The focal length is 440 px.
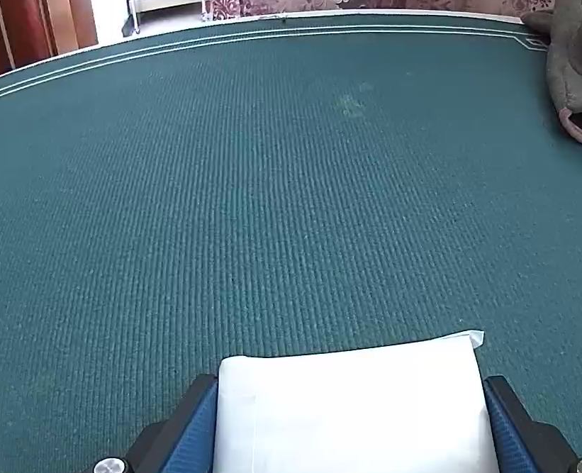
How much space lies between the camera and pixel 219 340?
0.138 meters

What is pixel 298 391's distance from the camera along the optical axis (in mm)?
107

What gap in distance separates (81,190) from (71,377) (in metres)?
0.097

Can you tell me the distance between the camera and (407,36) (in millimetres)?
303

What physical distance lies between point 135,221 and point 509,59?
0.286m

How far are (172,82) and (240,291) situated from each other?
0.168 meters

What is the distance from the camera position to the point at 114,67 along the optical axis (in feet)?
0.926

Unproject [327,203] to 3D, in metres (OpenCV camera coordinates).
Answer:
(0.015, -0.014, 0.179)

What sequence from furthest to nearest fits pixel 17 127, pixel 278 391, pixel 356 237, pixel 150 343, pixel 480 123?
pixel 17 127 → pixel 480 123 → pixel 356 237 → pixel 150 343 → pixel 278 391

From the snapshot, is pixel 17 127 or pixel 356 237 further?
pixel 17 127

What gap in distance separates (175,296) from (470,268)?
109 millimetres

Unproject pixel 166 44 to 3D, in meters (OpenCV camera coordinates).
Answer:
(-0.098, -0.147, 0.303)

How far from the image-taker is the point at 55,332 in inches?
5.57

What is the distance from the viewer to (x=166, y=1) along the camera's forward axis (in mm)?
2665

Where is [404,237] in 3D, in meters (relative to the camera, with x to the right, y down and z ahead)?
(0.044, 0.000, 0.166)

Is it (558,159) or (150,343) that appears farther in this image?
(558,159)

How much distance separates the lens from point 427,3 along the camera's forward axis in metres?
0.383

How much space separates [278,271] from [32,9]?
1.317 metres

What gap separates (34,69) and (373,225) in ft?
1.035

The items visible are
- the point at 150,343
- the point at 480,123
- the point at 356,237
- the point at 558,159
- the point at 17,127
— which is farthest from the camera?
the point at 17,127

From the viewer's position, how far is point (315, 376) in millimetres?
110

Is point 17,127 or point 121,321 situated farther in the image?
point 17,127

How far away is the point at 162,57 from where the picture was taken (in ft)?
0.937
